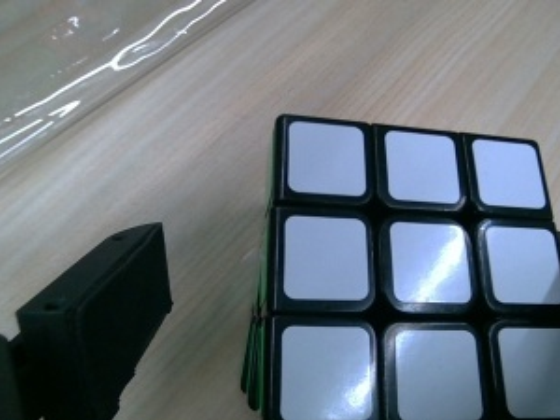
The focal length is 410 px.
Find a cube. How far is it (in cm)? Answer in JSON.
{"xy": [435, 387], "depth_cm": 6.6}
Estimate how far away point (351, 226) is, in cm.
7.3
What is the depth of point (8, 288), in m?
0.113
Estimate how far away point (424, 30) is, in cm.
16.4
